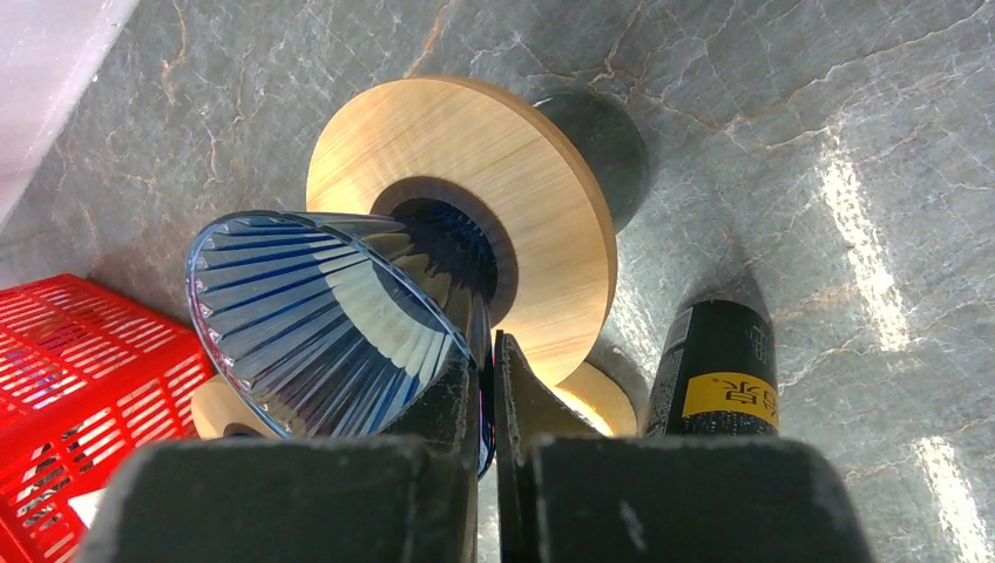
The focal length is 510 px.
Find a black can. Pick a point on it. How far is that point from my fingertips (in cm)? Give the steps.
Where the fingertips would meet: pixel (488, 342), depth: about 14.9 cm
Black can: pixel (713, 398), depth: about 20.9 cm
Ahead = object depth - fingertip depth = 20.9 - 14.9 = 6.0 cm
Right of the fingertips: about 9.3 cm
Down from the fingertips: about 3.1 cm
Total distance = sqrt(ahead^2 + right^2 + down^2) = sqrt(6.0^2 + 9.3^2 + 3.1^2) = 11.5 cm
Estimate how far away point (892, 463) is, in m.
0.283
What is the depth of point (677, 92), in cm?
24.8
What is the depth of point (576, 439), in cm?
3.4
